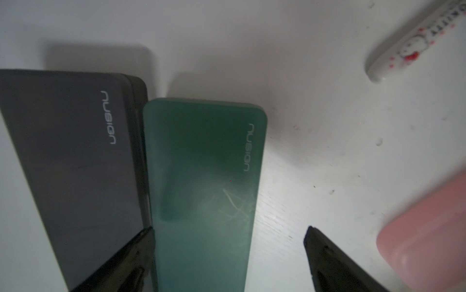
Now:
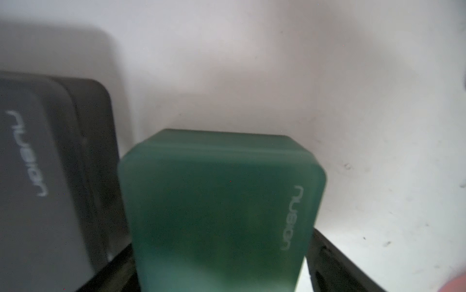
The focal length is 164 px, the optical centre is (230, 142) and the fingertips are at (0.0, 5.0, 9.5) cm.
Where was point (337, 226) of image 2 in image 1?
[293, 176]
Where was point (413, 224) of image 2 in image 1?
[348, 175]
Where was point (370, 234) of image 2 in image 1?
[318, 183]
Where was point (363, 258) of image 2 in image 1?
[316, 204]
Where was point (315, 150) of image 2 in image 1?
[272, 115]
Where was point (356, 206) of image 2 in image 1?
[305, 159]
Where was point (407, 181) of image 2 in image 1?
[338, 140]
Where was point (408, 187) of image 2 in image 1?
[340, 145]
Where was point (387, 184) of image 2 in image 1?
[324, 141]
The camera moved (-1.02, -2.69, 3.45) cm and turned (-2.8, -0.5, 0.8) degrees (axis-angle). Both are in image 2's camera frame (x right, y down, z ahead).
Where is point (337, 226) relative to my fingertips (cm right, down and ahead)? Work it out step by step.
Match in image 1: (293, 176)
Lens distortion: small
Corrected for the turn = (293, 176) rotated by (2.8, 0.5, -0.8) degrees = (294, 167)
Shift in y = 167 - 226 = -59 px
Pixels from centre = 167 - 142 = 25 px
Depth = (focal length × move down - pixels from centre × move ahead) / shift = (164 × (-2.69) - 25 × 3.45) / (-59) = (-441.16 - 86.25) / (-59) = -527.41 / (-59) = 8.9 cm
Right of the camera ≈ 5.8 cm
Down from the camera ≈ 4.3 cm
Offset = (right, down, depth) - fingertips = (5.8, 4.3, 8.9) - (0.0, 5.0, 9.5) = (5.8, -0.7, -0.6) cm
Between the fingers? no
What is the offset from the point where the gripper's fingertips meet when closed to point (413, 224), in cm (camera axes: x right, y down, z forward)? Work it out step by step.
Match in image 1: (348, 175)
Lens distortion: small
Corrected for the turn = (348, 175) rotated by (2.8, 0.5, -0.8) degrees = (350, 165)
Shift in x = 350 - 413 = -63 px
Pixels from centre = 350 - 230 = 120 px
Depth = (focal length × move right - pixels from centre × move ahead) / shift = (164 × (-1.02) - 120 × 3.45) / (-63) = (-167.28 - 414) / (-63) = -581.28 / (-63) = 9.2 cm
Right of the camera ≈ 10.4 cm
Down from the camera ≈ 4.3 cm
Offset = (right, down, depth) - fingertips = (10.4, 4.3, 9.2) - (0.0, 5.0, 9.5) = (10.4, -0.7, -0.3) cm
Between the fingers? no
